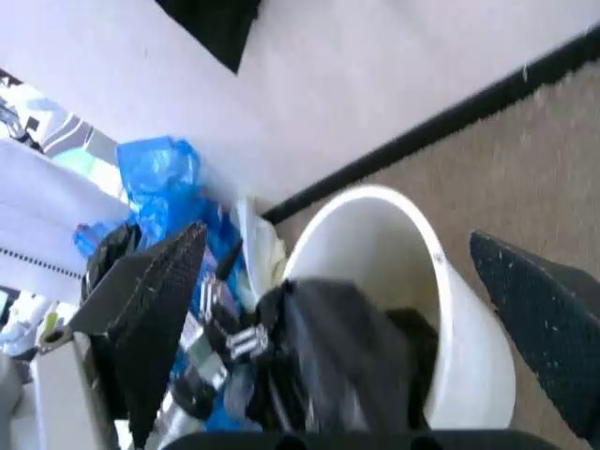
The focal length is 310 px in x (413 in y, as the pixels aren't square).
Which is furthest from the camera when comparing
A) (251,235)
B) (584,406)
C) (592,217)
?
(251,235)

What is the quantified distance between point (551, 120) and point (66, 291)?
1.501 m

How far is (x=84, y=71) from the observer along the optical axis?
60.9cm

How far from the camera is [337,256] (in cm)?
43.6

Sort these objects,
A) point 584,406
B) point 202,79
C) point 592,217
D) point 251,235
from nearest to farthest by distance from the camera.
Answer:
point 584,406
point 592,217
point 202,79
point 251,235

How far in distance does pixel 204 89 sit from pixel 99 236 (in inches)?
20.13

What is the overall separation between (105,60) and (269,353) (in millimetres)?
527

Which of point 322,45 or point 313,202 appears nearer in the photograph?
point 322,45

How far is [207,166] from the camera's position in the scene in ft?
2.652

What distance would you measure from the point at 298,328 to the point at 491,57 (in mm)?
459

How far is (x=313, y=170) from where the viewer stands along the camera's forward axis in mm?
769

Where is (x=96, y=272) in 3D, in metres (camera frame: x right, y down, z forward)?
(-0.516, 0.087, 0.779)

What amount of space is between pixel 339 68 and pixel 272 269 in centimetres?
41.4

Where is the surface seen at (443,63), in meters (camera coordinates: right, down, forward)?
(0.251, -0.209, 0.515)

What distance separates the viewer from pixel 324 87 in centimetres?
58.2

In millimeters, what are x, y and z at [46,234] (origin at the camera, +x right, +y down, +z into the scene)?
(-928, 21, 1121)

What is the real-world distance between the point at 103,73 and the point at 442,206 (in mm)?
701

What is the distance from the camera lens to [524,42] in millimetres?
472

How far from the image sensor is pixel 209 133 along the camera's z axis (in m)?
0.711

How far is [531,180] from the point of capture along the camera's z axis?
0.493 m

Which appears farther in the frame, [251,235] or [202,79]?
[251,235]

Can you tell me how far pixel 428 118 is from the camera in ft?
1.995

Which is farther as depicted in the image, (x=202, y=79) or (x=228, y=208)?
(x=228, y=208)
